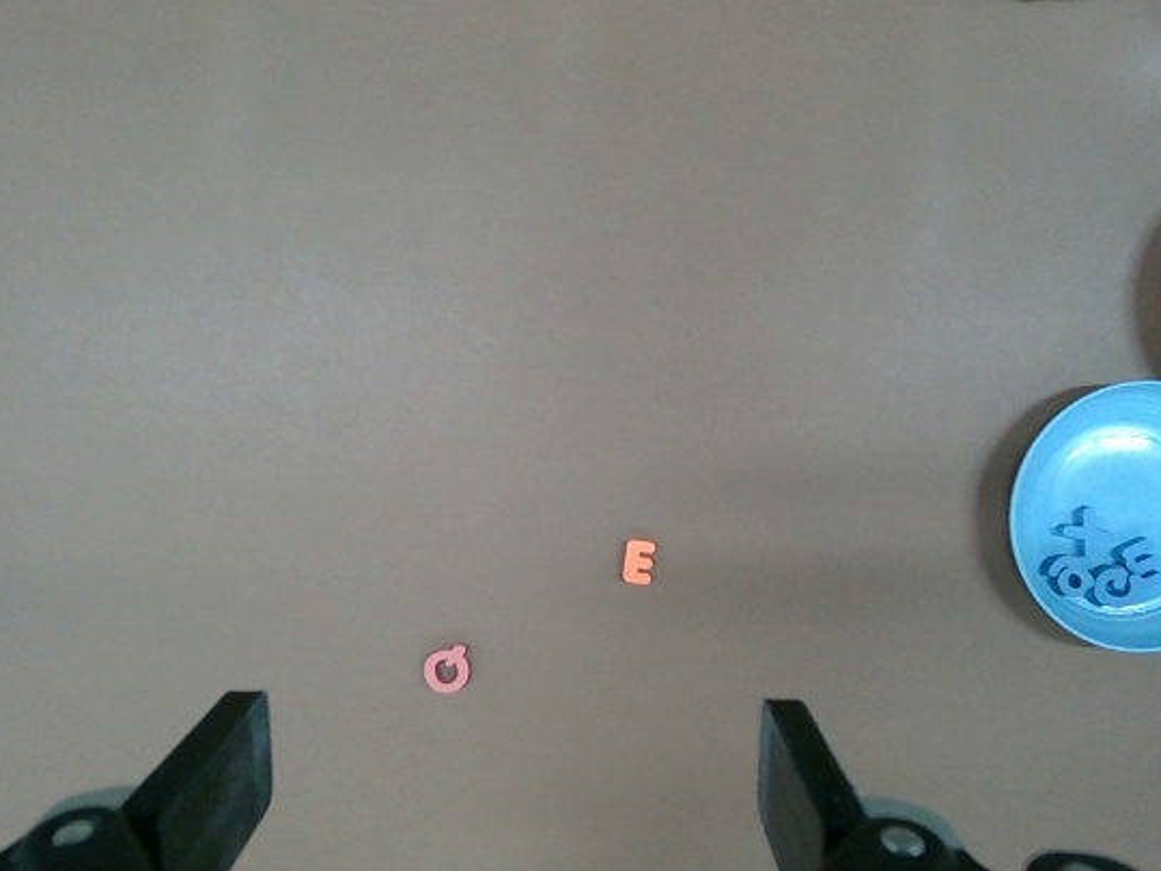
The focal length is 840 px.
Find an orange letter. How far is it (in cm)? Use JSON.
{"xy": [636, 574], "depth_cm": 61.6}
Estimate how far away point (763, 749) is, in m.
0.147
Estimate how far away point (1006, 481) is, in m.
0.626
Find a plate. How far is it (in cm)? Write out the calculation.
Pixel: (1134, 484)
Endpoints: (1130, 382), (1130, 650)
Span in the image = 650 - 382 = 268 px
True span ~ 19.6 cm
Distance from the camera = focal length * true span / span in the image = 840 * 19.6 / 268 = 61.4 cm
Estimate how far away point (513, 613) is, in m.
0.623
